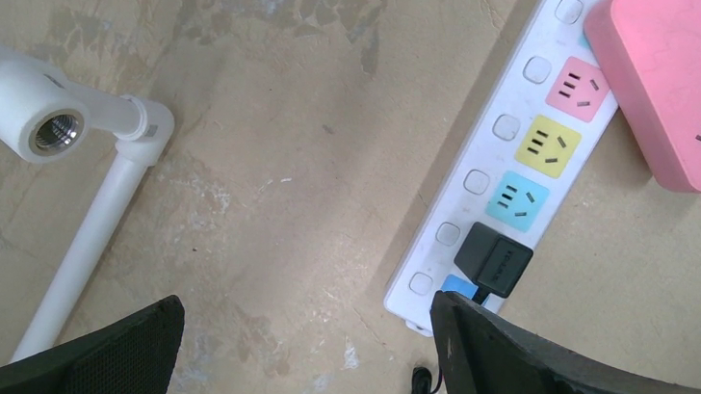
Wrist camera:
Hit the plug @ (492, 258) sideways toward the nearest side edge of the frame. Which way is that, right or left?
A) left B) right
B
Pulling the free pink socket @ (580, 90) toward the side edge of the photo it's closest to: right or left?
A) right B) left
A
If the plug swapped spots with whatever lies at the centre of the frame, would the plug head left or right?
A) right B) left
B
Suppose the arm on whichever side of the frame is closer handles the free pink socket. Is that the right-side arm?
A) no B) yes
B
